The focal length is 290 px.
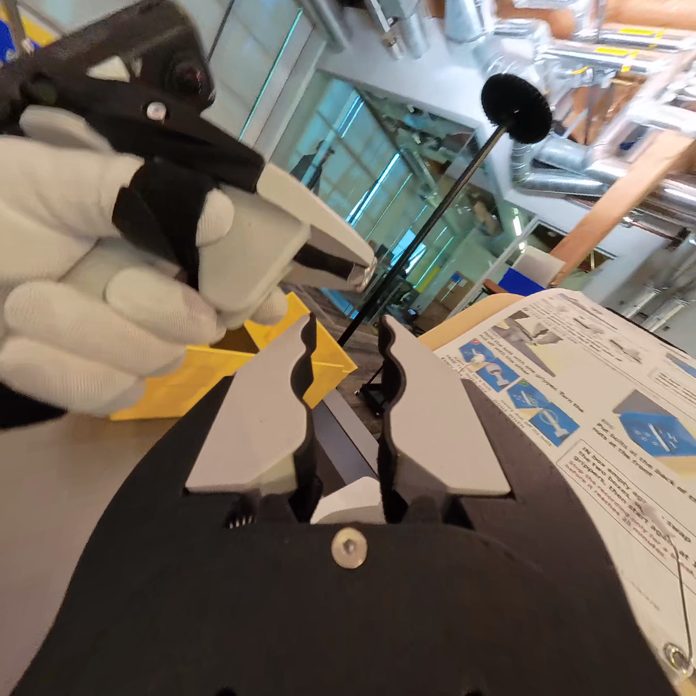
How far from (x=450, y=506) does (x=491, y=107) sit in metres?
2.057

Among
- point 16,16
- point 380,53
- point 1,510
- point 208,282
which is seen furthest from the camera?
point 380,53

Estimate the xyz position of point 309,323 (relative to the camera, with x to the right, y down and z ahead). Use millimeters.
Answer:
(-16, -10, 123)

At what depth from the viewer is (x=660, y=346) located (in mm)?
357

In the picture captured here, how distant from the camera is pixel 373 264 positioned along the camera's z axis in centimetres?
13.5

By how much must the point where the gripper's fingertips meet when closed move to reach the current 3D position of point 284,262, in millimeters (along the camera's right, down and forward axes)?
(-26, -20, -35)

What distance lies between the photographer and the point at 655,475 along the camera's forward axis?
241 millimetres

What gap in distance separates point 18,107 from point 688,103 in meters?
3.300

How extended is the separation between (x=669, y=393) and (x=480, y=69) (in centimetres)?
347.5

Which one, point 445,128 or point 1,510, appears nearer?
point 1,510

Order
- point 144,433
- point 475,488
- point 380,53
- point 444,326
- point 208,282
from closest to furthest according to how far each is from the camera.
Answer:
point 475,488, point 208,282, point 144,433, point 444,326, point 380,53

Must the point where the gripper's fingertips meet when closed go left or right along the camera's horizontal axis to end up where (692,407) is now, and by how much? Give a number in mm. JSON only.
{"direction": "right", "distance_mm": 329}

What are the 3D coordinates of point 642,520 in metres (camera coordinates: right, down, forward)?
(0.223, 0.130, 0.221)

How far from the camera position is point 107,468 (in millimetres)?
232

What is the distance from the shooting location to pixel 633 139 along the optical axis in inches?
97.50

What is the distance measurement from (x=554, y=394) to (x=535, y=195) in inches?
168.10

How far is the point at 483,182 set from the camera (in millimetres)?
3789

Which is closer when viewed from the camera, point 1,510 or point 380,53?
point 1,510

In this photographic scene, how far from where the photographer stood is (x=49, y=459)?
0.214 m

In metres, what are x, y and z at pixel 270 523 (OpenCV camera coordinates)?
(-0.015, 0.034, 0.056)

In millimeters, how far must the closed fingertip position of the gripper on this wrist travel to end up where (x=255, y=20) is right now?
5609

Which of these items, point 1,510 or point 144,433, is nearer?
point 1,510

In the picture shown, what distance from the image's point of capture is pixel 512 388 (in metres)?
0.291

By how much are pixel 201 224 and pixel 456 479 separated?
4.38 inches

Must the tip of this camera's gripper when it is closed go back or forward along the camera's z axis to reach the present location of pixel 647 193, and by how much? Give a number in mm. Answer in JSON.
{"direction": "forward", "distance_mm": 1864}

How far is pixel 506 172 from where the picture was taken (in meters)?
3.362

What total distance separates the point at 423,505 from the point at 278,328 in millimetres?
511
